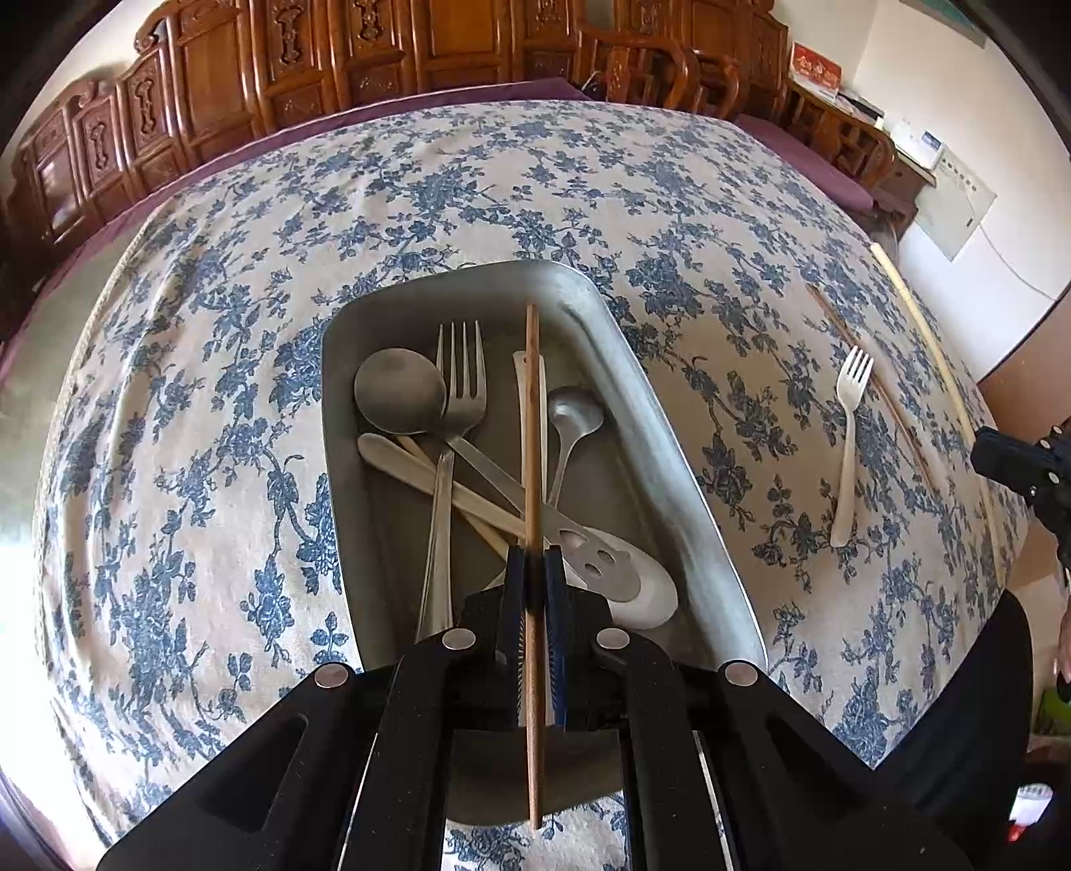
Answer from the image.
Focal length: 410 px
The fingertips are 4.3cm off the table.
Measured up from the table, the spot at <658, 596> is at 2.5cm.
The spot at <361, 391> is 1.8cm above the table.
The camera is 17.6cm above the table.
